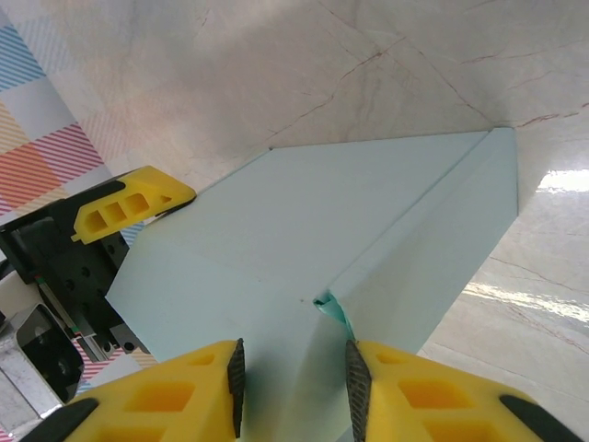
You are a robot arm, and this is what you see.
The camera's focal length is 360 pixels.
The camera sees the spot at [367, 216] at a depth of 11.6 cm.
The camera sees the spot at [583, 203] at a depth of 12.9 cm.
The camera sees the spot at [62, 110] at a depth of 65.5 cm.
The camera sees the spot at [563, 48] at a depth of 10.9 cm.
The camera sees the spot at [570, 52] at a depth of 10.8 cm.
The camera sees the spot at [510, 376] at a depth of 20.8 cm.
